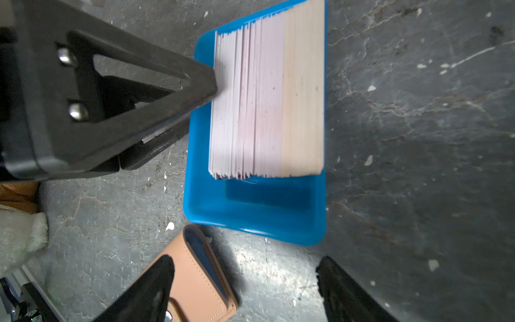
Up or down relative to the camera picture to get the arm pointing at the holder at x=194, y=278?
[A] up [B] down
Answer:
B
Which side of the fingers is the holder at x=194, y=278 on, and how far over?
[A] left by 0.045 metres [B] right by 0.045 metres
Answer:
A
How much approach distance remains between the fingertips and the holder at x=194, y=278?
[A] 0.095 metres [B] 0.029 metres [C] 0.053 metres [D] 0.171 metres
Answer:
B
